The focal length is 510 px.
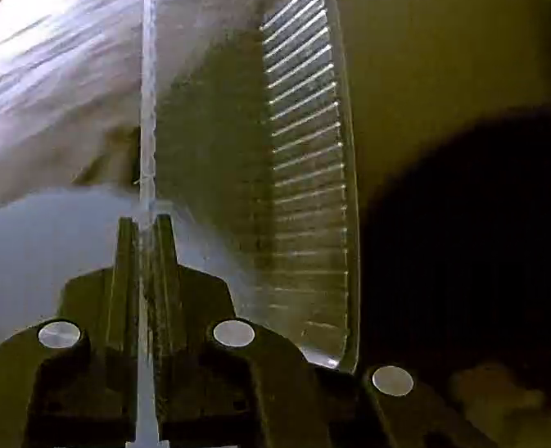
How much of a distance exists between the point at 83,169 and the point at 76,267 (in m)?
0.425

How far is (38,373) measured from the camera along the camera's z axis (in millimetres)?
72

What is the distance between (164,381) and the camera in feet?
0.270

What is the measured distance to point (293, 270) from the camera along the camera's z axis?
6.40 inches

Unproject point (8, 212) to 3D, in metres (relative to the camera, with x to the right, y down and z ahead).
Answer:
(-0.252, -0.004, 0.439)

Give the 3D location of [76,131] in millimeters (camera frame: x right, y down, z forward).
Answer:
(-307, -140, 736)

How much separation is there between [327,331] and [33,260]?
0.970ft

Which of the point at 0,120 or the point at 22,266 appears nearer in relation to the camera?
the point at 22,266

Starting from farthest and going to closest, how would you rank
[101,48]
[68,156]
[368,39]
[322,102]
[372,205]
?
[101,48] → [68,156] → [368,39] → [372,205] → [322,102]

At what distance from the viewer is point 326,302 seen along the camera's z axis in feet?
0.505

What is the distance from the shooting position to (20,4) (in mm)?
2073

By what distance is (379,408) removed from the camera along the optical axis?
0.251 feet

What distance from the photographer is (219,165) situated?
166 millimetres

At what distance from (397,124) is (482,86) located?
15.4 cm

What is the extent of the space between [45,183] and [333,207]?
641mm

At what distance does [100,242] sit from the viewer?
13.59 inches

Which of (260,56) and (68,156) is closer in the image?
(260,56)
